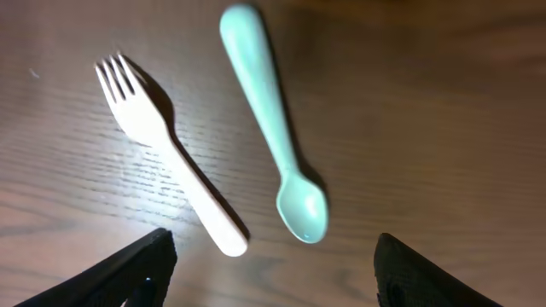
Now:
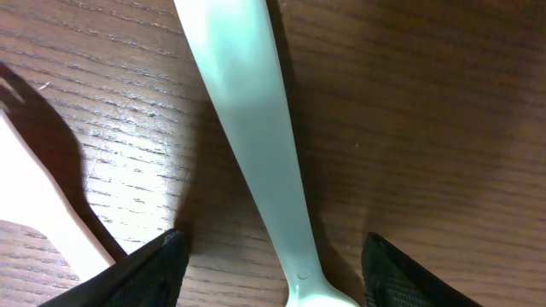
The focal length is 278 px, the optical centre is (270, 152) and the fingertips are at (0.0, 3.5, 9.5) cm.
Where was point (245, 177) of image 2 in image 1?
[256, 118]
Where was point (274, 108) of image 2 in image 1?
[268, 83]
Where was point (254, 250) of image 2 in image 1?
[261, 160]
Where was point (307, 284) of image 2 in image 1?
[289, 176]
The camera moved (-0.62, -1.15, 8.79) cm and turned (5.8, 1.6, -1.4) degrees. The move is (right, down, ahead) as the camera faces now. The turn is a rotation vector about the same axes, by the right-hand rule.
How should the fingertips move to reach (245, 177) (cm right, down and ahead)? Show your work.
Match in image 1: (256, 118)
Lens distortion: small
Without the rotation = (256, 118) rotated by (-5.8, -1.6, 1.4) degrees = (249, 146)
Disparity in y = 146 - 177 = -31 px
Pixels from centre = 146 - 152 = -6 px
Depth = (focal length × move down - pixels from centre × move ahead) / disparity = (278 × (-1.15) - (-6) × 8.79) / (-31) = (-319.7 - (-52.74)) / (-31) = -266.96 / (-31) = 8.6 cm
Right of the camera = (x - centre x) × depth / focal length = (245 - 270) × 8.6 / 278 = -0.8 cm
Down from the camera = (y - centre y) × depth / focal length = (177 - 152) × 8.6 / 278 = 0.8 cm
From the fingertips = (right, down, depth) - fingertips = (-0.8, 0.8, 8.6) - (0.0, 3.5, 9.5) = (-0.8, -2.7, -0.9) cm
Between the fingers? no
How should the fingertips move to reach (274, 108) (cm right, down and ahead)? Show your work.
Match in image 1: (268, 83)
Lens distortion: small, but there's too little parallax to triangulate reliably
Estimated depth ≈ 7.8 cm
Right of the camera = (x - centre x) × depth / focal length = (274 - 270) × 7.8 / 278 = 0.1 cm
Down from the camera = (y - centre y) × depth / focal length = (108 - 152) × 7.8 / 278 = -1.2 cm
From the fingertips = (right, down, depth) - fingertips = (0.1, -1.2, 7.8) - (0.0, 3.5, 9.5) = (0.1, -4.7, -1.7) cm
Between the fingers? no
